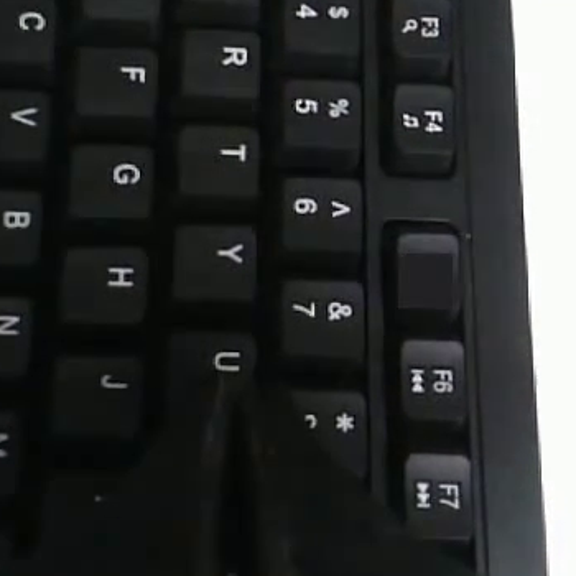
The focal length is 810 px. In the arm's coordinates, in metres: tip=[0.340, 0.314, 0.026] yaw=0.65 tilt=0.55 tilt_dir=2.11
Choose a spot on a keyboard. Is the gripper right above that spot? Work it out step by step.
Keyboard: at (88, 150)
Where the gripper would land: (226, 470)
Error right in the picture ~ -0.025 m
Error up in the picture ~ 0.054 m
Picture right, in the arm's axes = (cos(yaw), sin(yaw)) = (cos(0.65), sin(0.65)) = (0.796, 0.605)
Picture up, in the arm's axes = (-sin(yaw), cos(yaw)) = (-0.605, 0.796)
Move = error right * picture right + error up * picture up = -0.025 * (0.796, 0.605) + 0.054 * (-0.605, 0.796) = (-0.053, 0.028) m
Target = tip + move = (0.340, 0.314) + (-0.053, 0.028) = (0.287, 0.342) m
Length of the move = sqrt((-0.053)**2 + 0.028**2) = 0.060 m
Lined up (within 0.02 m)? 0.060 >= 0.02, so no
